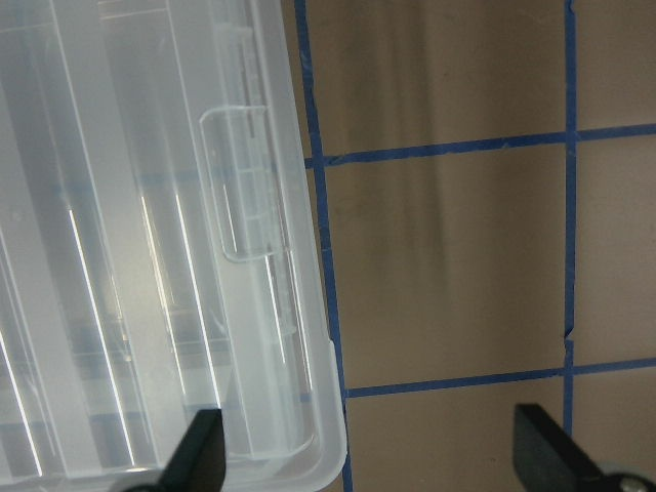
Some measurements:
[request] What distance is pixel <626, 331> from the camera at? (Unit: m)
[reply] 0.488 meters.
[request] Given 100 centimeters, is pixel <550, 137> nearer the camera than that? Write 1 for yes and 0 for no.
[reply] 1
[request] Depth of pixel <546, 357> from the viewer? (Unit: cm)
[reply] 49.3 centimeters.
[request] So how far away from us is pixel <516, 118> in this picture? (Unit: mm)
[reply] 440 millimeters.
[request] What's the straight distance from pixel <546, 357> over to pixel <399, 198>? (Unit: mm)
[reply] 229 millimeters.
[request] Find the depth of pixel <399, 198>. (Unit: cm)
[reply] 45.4 centimeters.
